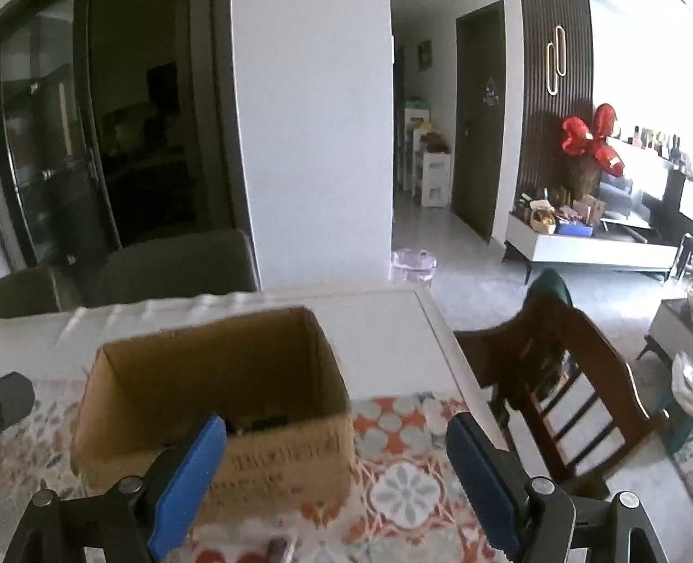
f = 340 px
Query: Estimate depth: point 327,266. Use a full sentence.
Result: The photo places point 327,266 at a depth of 4.9 feet.
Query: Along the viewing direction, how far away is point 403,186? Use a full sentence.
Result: The camera sees point 403,186 at a depth of 12.7 feet.
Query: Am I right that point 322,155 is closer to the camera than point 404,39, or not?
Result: Yes.
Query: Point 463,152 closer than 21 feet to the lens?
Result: Yes.
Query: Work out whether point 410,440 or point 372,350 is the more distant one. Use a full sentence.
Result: Of point 410,440 and point 372,350, the one with the larger depth is point 372,350.
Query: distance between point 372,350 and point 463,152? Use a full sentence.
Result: The 3D distance between point 372,350 and point 463,152 comes to 10.0 feet.
